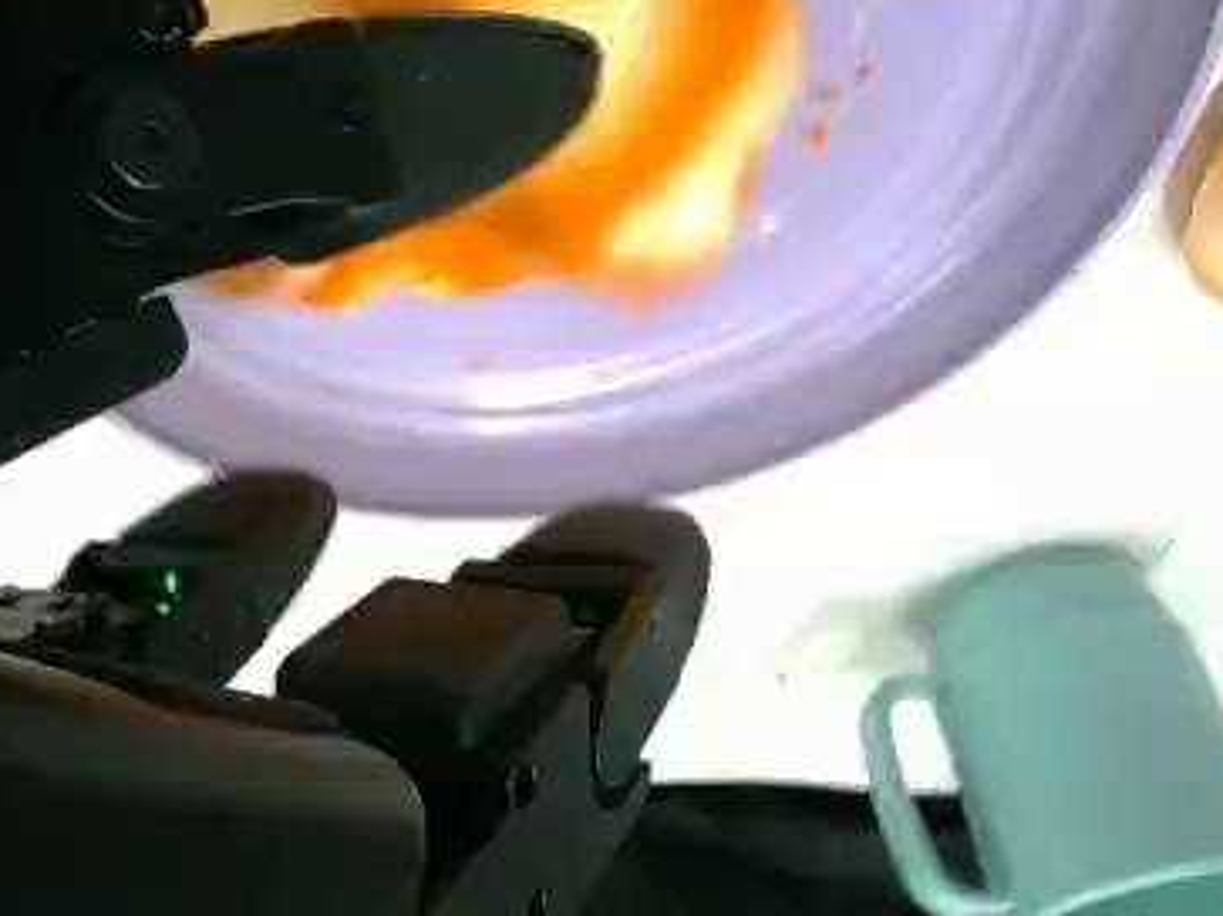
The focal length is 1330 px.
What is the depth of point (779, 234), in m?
0.248
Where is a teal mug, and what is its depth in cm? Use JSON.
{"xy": [1130, 830], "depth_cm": 32.3}
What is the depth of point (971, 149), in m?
0.230
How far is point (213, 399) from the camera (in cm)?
25.1
